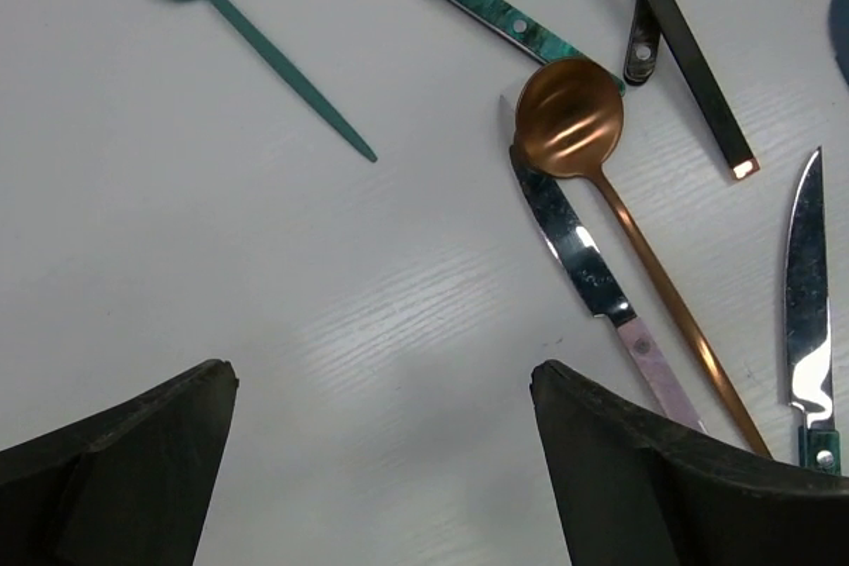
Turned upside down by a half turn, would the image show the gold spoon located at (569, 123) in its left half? yes
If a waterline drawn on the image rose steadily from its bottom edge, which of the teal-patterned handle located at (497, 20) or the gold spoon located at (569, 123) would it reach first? the gold spoon
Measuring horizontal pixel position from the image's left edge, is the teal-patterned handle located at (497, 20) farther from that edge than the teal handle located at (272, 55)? yes
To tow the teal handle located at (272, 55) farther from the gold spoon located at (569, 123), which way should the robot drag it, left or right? left
